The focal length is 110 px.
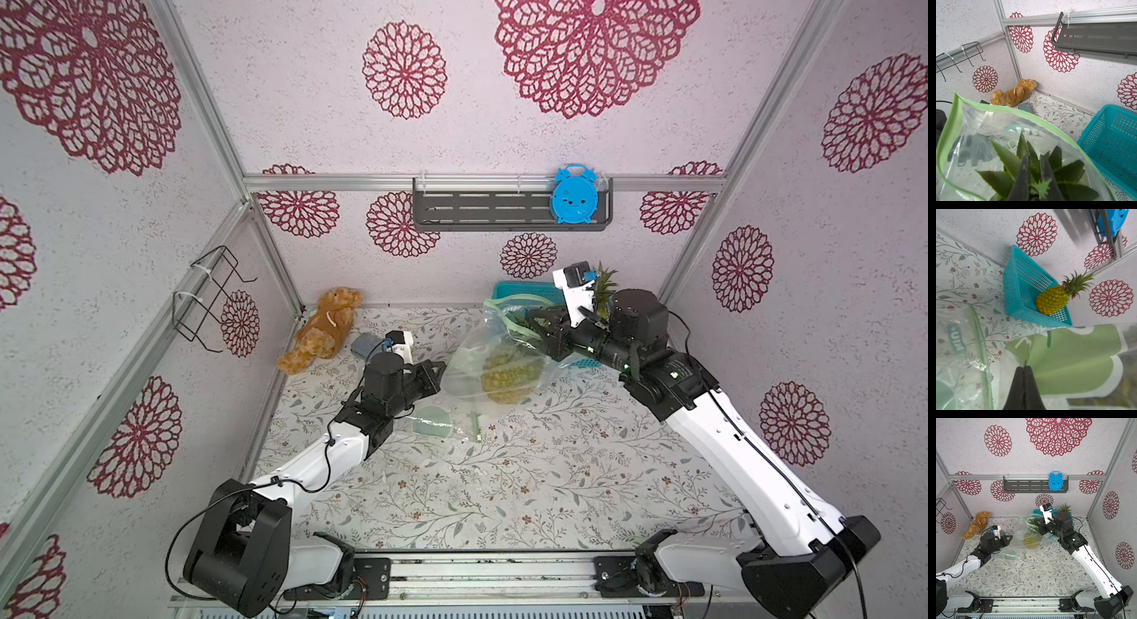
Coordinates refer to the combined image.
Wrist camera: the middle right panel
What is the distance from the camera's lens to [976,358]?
0.816 ft

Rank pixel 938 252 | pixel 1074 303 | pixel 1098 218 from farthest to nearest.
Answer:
1. pixel 1074 303
2. pixel 1098 218
3. pixel 938 252

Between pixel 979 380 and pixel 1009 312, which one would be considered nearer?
pixel 979 380

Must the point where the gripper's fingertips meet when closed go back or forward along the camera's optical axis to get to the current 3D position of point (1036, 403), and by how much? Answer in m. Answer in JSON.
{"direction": "back", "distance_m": 0.035}

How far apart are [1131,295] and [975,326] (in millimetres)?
765

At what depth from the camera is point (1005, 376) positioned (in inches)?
5.68

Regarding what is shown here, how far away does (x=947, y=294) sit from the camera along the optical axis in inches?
10.05

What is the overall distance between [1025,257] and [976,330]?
1.041 feet

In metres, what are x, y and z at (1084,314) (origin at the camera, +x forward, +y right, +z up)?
(0.782, 0.312, -0.030)

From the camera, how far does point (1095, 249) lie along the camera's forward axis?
579 mm

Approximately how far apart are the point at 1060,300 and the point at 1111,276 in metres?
0.44

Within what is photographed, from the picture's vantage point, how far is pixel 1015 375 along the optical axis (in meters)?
0.08

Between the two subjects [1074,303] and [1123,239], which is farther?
[1074,303]

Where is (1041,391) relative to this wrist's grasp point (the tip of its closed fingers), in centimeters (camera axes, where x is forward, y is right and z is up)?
(1.5, 1.4, -2.5)

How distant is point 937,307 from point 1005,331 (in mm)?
178

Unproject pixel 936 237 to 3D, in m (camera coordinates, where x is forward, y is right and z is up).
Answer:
(0.292, -0.283, 0.193)

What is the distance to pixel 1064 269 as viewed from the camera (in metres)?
0.64

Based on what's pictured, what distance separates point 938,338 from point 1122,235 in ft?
2.48

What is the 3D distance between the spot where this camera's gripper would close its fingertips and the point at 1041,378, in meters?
0.03

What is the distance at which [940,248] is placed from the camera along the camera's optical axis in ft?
0.94

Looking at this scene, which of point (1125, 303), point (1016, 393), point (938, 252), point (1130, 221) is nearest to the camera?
point (1016, 393)

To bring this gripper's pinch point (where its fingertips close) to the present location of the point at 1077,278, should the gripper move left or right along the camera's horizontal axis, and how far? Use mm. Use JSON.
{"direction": "right", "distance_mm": 174}

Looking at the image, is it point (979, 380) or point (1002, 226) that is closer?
point (979, 380)

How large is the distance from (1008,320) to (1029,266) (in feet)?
0.82

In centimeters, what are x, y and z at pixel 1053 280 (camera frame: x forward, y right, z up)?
(61.8, 8.8, 14.5)

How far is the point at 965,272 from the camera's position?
31.8cm

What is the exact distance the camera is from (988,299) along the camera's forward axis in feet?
1.11
